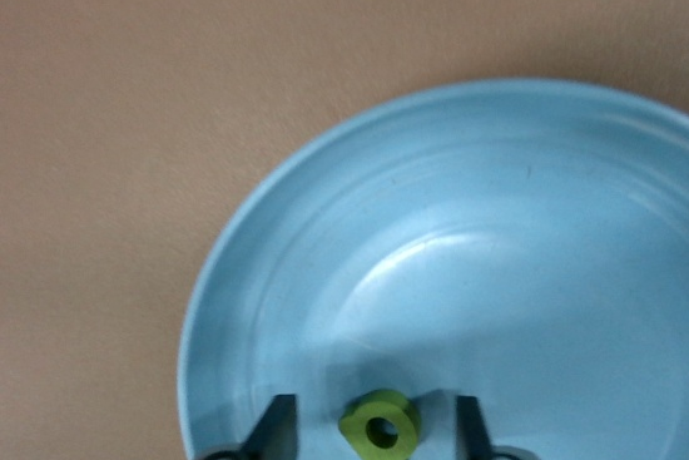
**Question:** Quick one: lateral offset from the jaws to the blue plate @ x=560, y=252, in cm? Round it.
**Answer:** right by 6

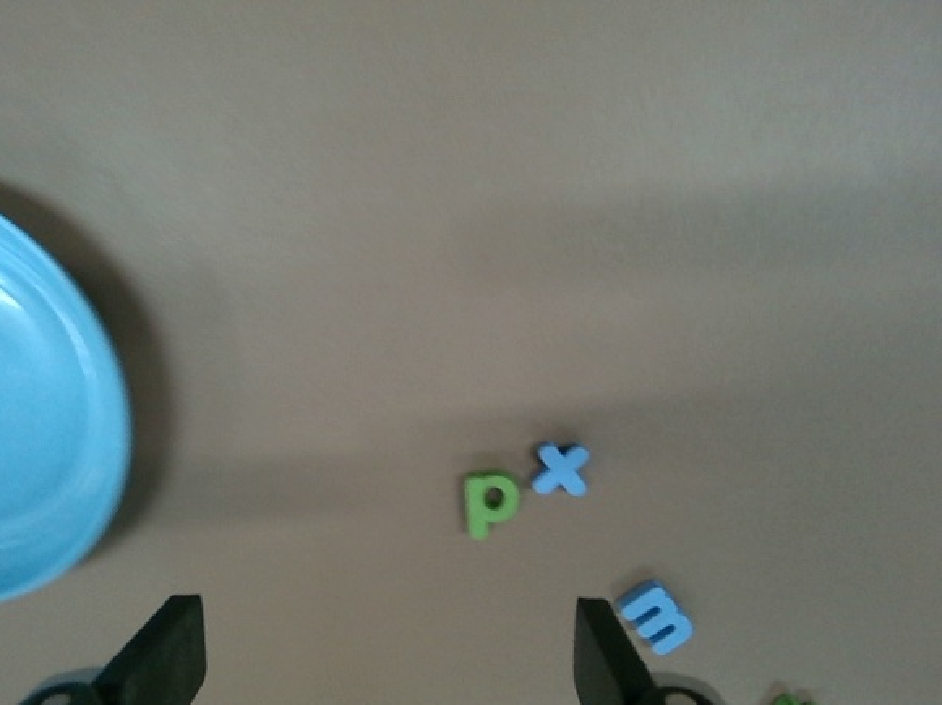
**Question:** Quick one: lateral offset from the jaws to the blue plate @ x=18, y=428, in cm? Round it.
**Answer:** left by 18

